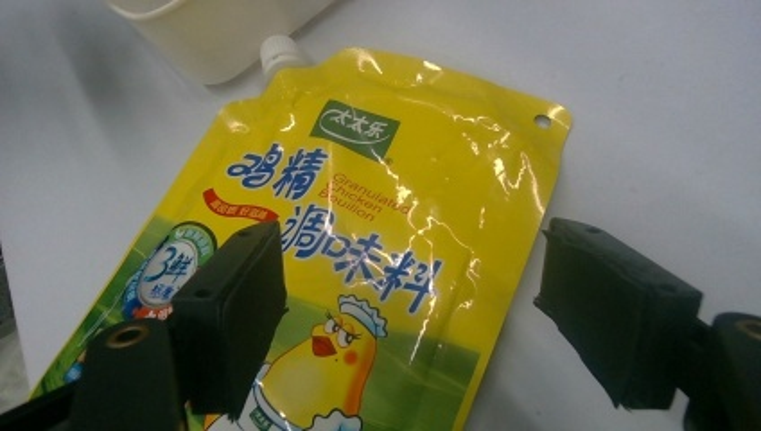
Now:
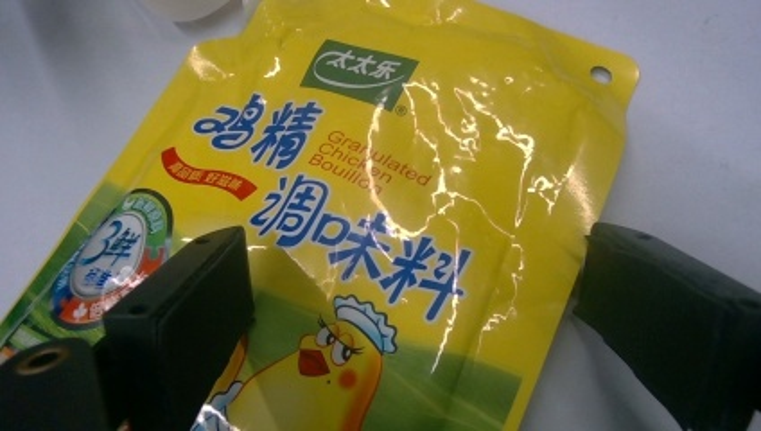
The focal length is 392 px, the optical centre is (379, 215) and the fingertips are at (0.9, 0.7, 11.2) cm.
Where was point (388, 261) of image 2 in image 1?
[379, 269]
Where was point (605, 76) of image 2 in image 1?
[546, 122]
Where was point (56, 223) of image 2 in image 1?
[113, 252]
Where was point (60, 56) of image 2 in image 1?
[108, 112]
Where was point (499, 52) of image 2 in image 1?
[462, 111]
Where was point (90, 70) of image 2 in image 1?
[135, 124]
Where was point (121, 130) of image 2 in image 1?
[163, 173]
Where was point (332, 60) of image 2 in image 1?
[334, 116]
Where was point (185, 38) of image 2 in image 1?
[213, 96]
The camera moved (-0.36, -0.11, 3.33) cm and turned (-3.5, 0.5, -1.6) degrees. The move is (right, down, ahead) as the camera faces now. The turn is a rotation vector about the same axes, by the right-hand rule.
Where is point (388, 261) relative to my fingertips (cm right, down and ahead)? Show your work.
Match in image 1: (379, 269)
Lens distortion: small
Corrected for the turn = (379, 269) rotated by (3.5, -0.5, 1.6) degrees = (374, 245)
Parallax in y = 245 - 261 = -16 px
Pixels from centre = 245 - 215 = 30 px
Depth = (focal length * move down - pixels from centre * move ahead) / parallax = (392 * (-0.11) - 30 * 3.33) / (-16) = (-43.12 - 99.9) / (-16) = -143.02 / (-16) = 8.9 cm
Right of the camera = (x - centre x) * depth / focal length = (388 - 379) * 8.9 / 392 = 0.2 cm
Down from the camera = (y - centre y) * depth / focal length = (261 - 215) * 8.9 / 392 = 1.0 cm
Offset = (right, down, depth) - fingertips = (0.2, 1.0, 8.9) - (0.9, 0.7, 11.2) = (-0.7, 0.3, -2.3) cm
If I closed now, would that point be between the fingertips? yes
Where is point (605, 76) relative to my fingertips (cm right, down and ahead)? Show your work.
Match in image 1: (546, 122)
Lens distortion: small
Corrected for the turn = (546, 122) rotated by (3.5, -0.5, 1.6) degrees = (548, 101)
Parallax in x = 548 - 605 = -57 px
Pixels from centre = 548 - 379 = 169 px
Depth = (focal length * move right - pixels from centre * move ahead) / parallax = (392 * (-0.36) - 169 * 3.33) / (-57) = (-141.12 - 562.77) / (-57) = -703.89 / (-57) = 12.3 cm
Right of the camera = (x - centre x) * depth / focal length = (605 - 379) * 12.3 / 392 = 7.1 cm
Down from the camera = (y - centre y) * depth / focal length = (76 - 215) * 12.3 / 392 = -4.4 cm
Offset = (right, down, depth) - fingertips = (7.1, -4.4, 12.3) - (0.9, 0.7, 11.2) = (6.2, -5.1, 1.1) cm
If I closed now, would that point be between the fingertips? no
